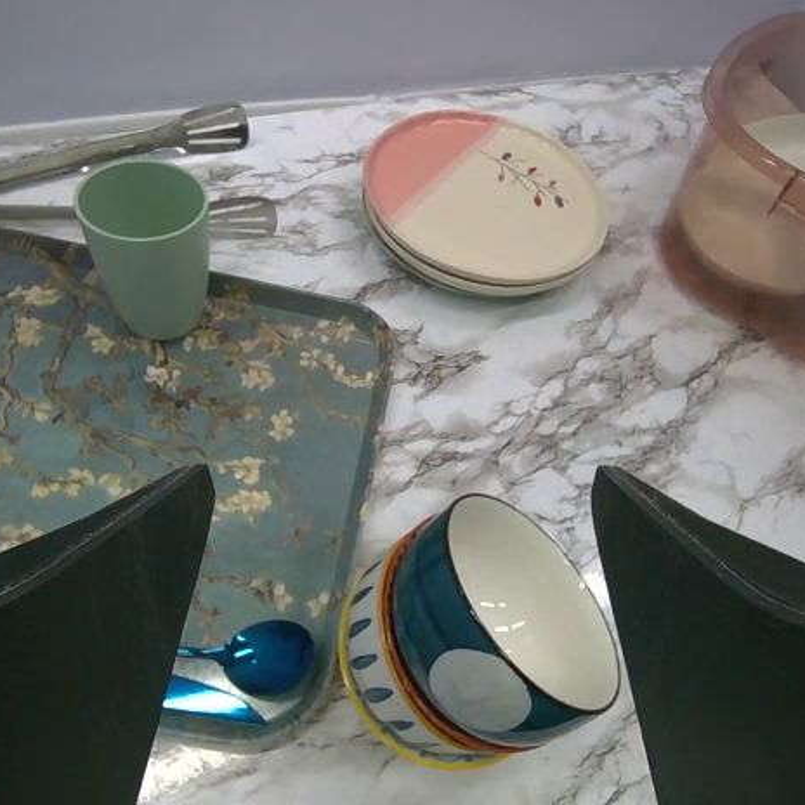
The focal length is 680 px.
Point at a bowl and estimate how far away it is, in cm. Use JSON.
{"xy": [503, 641], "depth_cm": 26.7}
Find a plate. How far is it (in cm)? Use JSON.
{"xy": [477, 193], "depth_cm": 57.0}
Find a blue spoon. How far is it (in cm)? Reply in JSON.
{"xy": [264, 661], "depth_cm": 35.8}
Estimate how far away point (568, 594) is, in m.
0.345
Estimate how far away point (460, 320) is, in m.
0.548
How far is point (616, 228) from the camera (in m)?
0.644
